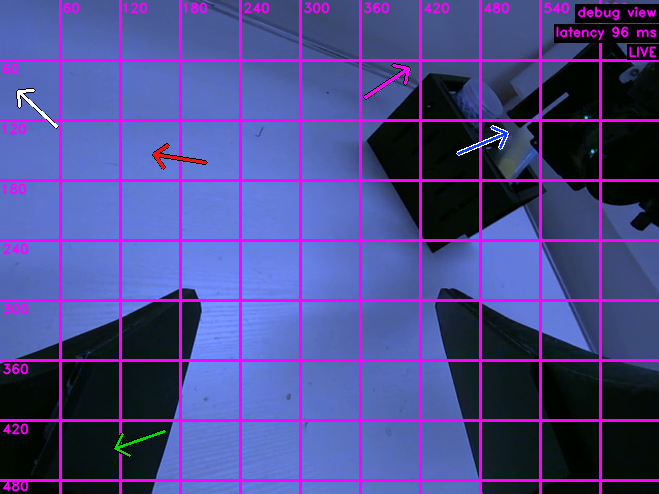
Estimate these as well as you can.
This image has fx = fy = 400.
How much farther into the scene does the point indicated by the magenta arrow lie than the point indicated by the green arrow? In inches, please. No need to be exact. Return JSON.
{"estimate_in": 26}
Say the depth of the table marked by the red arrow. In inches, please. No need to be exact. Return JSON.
{"estimate_in": 15}
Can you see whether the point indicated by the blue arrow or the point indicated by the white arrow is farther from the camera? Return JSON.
{"estimate": "point indicated by the blue arrow"}
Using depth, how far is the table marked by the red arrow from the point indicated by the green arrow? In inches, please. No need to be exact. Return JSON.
{"estimate_in": 13}
